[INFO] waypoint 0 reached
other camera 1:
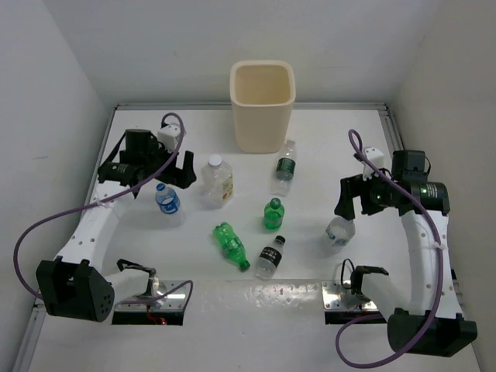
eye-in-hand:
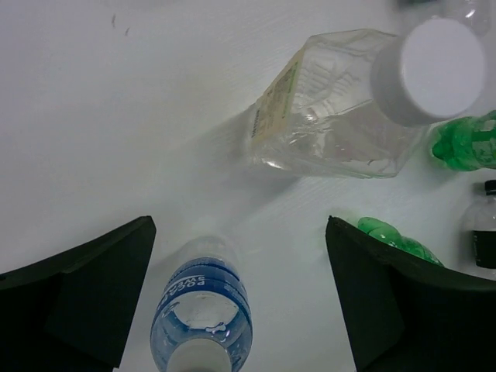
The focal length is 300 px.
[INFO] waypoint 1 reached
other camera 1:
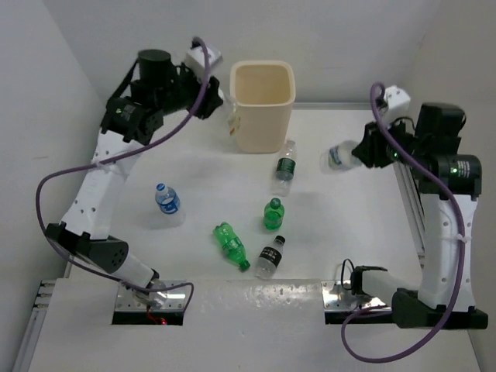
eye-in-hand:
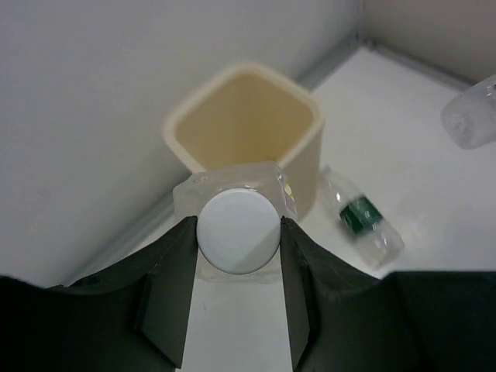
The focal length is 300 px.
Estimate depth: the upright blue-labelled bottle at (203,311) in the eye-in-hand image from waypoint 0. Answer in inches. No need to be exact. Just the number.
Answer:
7
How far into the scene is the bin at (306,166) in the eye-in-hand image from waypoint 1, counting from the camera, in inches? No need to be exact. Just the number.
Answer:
18
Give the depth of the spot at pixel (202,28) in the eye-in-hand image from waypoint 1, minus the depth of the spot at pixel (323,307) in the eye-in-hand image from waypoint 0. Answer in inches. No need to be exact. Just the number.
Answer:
9
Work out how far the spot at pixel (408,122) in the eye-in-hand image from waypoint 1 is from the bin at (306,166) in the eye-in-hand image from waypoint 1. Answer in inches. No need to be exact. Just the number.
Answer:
16
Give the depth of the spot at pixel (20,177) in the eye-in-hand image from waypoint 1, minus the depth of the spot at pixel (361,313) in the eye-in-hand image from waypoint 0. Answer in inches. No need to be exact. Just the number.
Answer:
16
